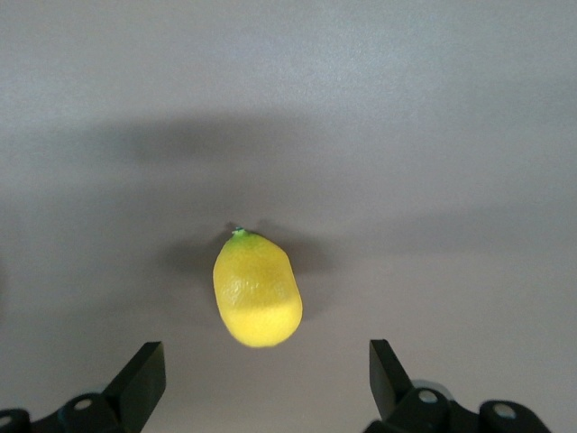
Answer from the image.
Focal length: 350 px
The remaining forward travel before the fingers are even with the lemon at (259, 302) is 7 centimeters.
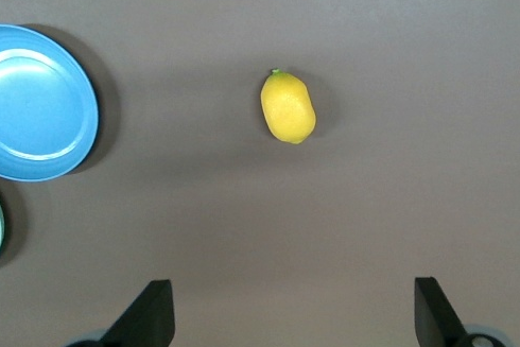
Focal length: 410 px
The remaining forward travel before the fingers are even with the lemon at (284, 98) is 32 centimeters.
